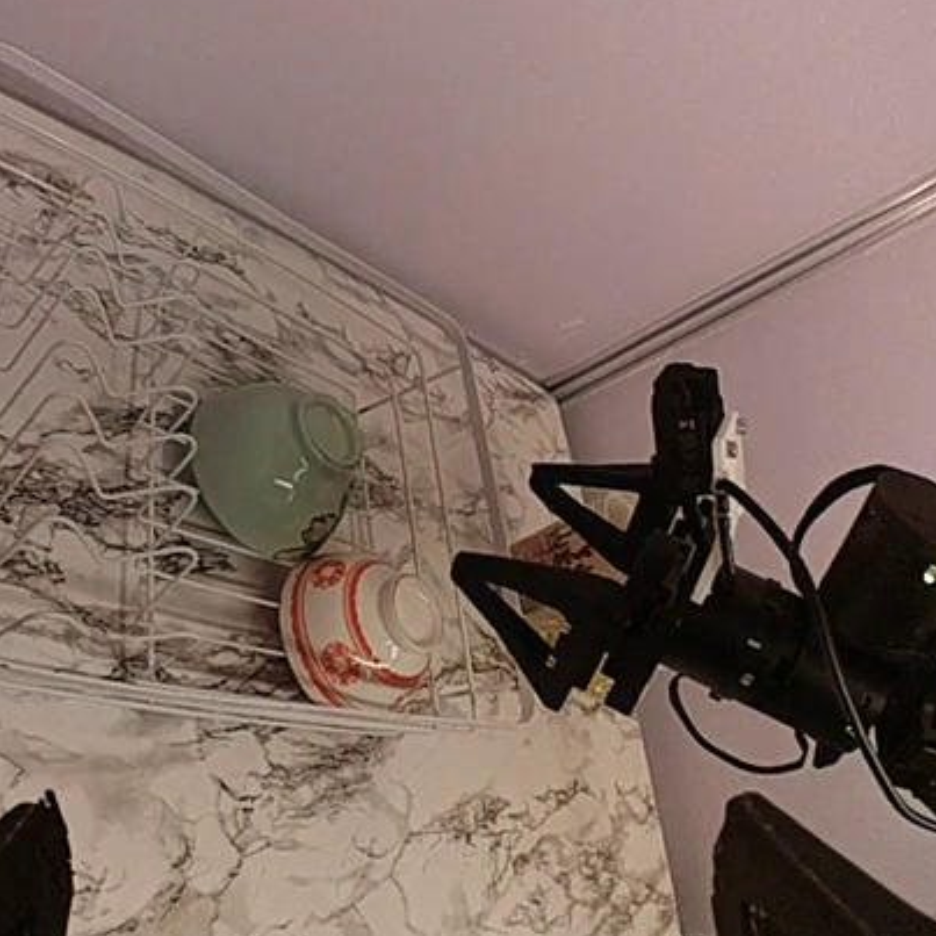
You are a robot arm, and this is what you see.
<question>Suppose two copies of the smooth pale green cup slid sideways at the same speed in opposite directions. Which way, left or right, is the one that exits the photo last going?</question>
<answer>right</answer>
<question>If a tool sits on the right side of the smooth pale green cup in the camera's view and pushes it sideways, will the smooth pale green cup move away from the gripper?</question>
<answer>yes</answer>
